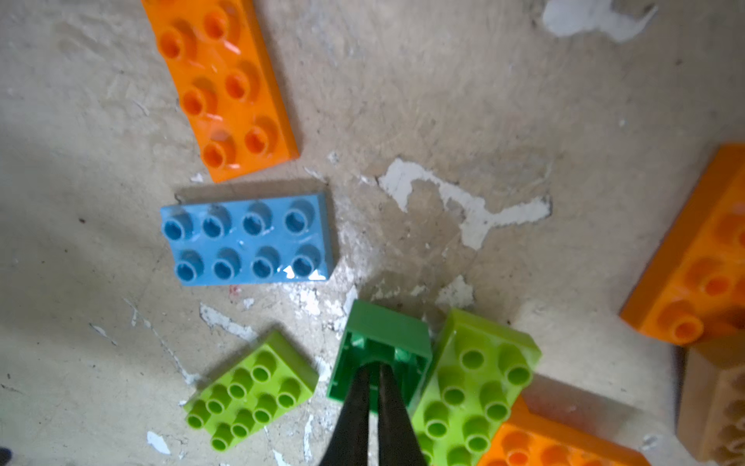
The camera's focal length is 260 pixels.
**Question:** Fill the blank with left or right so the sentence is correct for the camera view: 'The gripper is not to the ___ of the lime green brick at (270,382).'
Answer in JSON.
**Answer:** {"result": "left"}

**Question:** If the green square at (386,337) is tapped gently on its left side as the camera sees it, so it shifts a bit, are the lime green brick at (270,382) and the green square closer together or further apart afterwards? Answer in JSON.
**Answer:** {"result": "further apart"}

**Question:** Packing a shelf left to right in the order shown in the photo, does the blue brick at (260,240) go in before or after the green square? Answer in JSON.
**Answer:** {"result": "before"}

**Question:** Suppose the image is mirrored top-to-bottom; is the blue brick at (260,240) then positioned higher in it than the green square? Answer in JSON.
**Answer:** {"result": "no"}

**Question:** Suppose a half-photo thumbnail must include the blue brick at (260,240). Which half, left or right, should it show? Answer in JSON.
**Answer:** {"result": "left"}

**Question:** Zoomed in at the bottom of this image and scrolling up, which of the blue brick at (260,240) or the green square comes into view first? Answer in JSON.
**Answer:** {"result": "the green square"}

